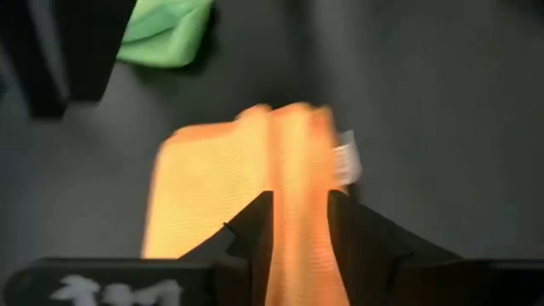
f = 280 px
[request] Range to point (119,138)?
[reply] 23.2 cm
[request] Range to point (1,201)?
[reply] 24.7 cm
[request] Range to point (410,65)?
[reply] 16.9 cm
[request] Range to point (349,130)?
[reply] 16.3 cm
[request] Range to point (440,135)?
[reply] 14.4 cm
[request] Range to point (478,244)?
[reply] 11.8 cm
